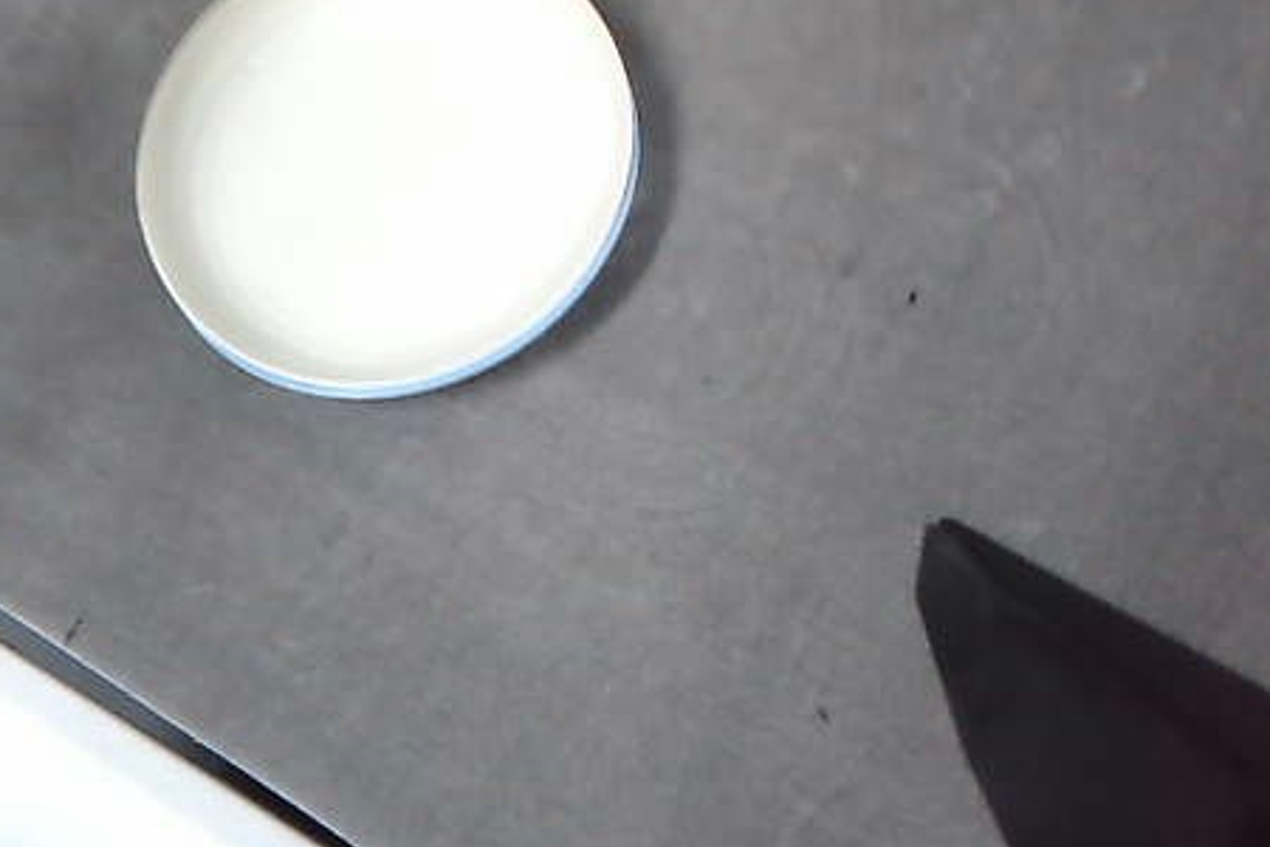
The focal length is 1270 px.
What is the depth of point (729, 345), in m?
0.462
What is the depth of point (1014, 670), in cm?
10.4
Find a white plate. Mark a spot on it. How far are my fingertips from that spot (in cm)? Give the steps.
Where the fingertips would meet: at (462, 564), depth: about 12.3 cm
White plate: at (388, 165), depth: about 52.3 cm
Forward = object depth - fingertip depth = 52.3 - 12.3 = 40.0 cm
Right of the fingertips: about -2.7 cm
Down from the fingertips: about -6.8 cm
Total distance = sqrt(forward^2 + right^2 + down^2) = sqrt(40.0^2 + (-2.7)^2 + (-6.8)^2) = 40.7 cm
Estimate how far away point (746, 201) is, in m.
0.487
